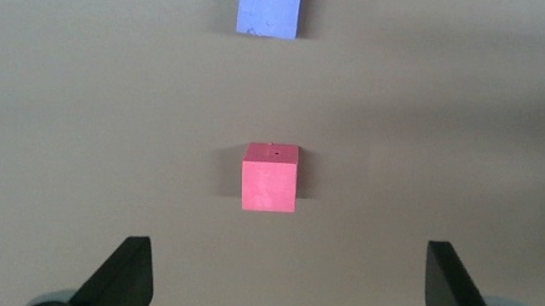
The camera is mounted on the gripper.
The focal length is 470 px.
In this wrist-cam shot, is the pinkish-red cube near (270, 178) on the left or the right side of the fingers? Left.
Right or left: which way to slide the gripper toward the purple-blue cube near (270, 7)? Left.
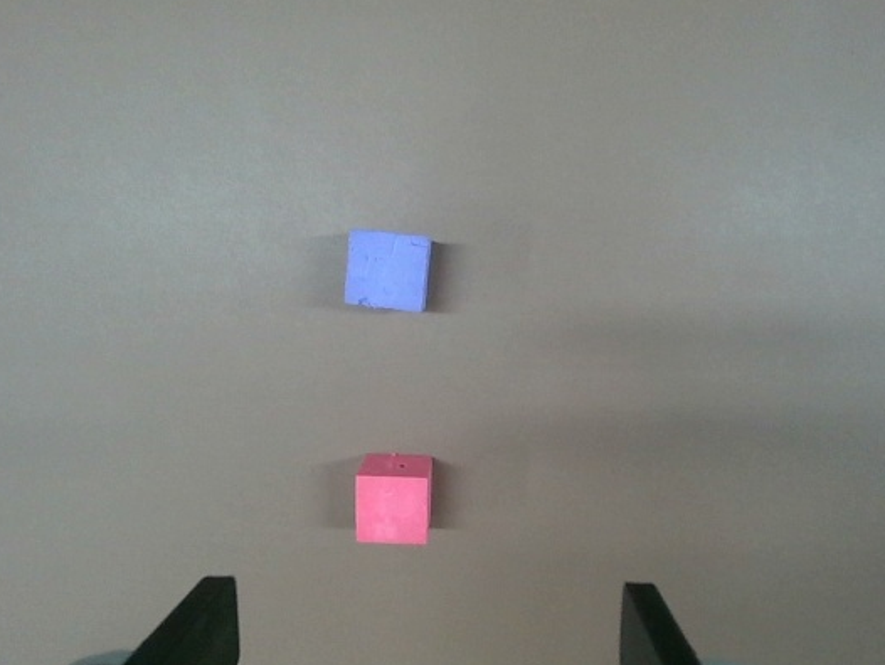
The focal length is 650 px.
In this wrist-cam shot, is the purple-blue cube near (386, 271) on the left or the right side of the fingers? Left.
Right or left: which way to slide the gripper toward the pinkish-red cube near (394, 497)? Left.
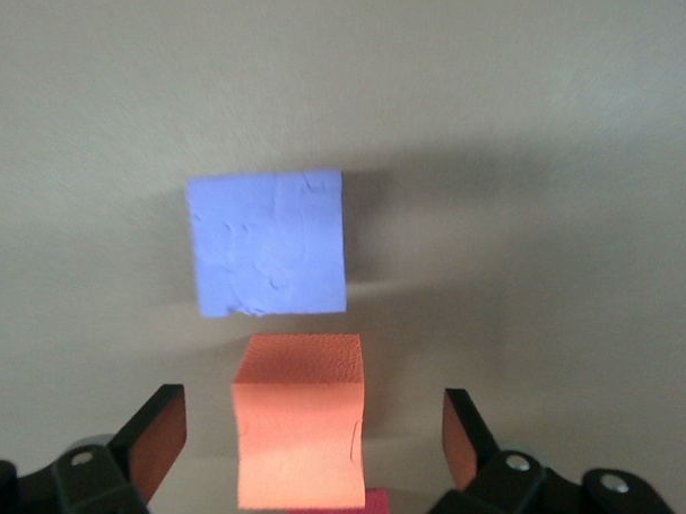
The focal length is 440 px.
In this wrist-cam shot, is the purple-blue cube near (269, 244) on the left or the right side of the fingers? Left.
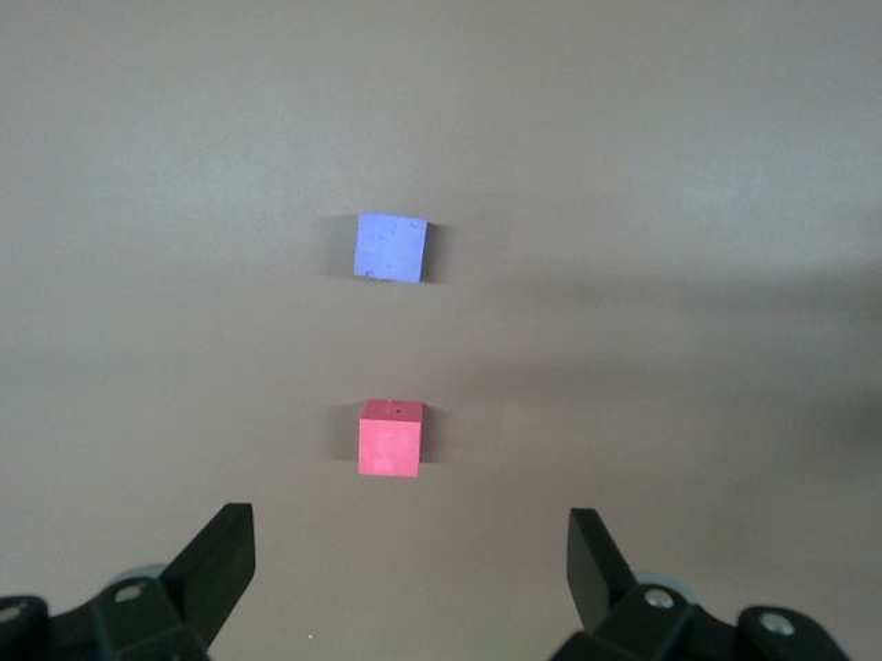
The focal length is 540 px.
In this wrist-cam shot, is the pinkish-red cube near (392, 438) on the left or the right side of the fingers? Left.
